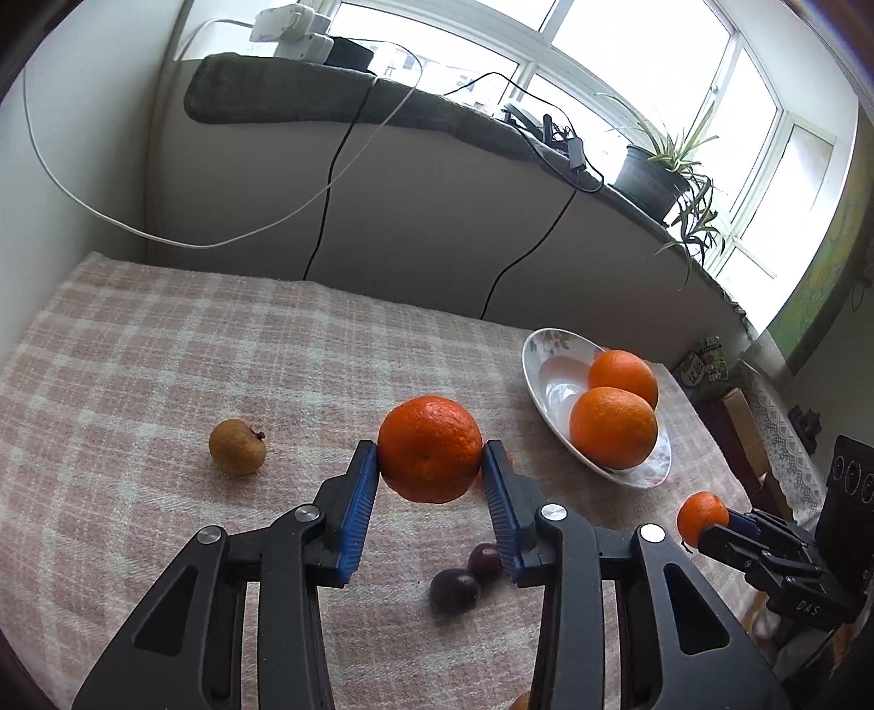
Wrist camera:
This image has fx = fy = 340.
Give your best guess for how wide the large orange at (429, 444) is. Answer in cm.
3.6
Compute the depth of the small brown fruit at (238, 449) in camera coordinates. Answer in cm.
13.5
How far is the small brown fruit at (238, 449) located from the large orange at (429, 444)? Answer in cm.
9.4
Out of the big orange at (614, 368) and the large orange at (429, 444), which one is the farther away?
big orange
